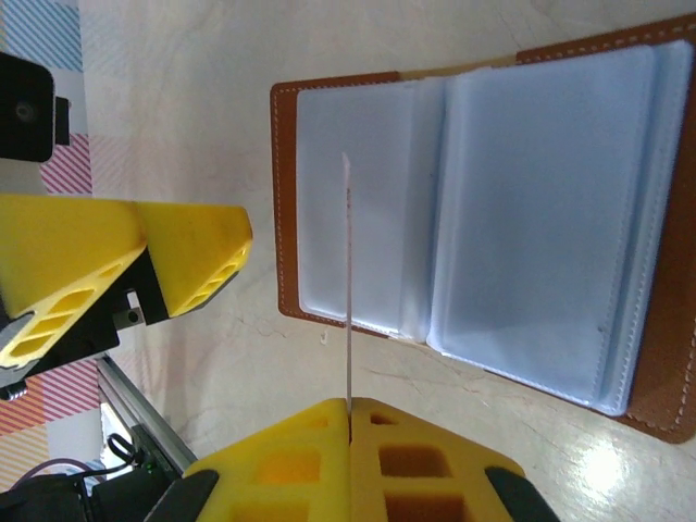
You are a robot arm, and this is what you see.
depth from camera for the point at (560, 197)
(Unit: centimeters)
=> 12.0 centimeters.
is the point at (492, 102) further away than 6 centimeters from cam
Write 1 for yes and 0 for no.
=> 1
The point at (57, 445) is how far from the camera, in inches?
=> 26.0 inches.
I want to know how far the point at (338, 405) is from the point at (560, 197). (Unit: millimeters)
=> 85 millimeters.
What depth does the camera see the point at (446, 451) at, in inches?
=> 2.7 inches.
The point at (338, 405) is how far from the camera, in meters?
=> 0.086 meters.
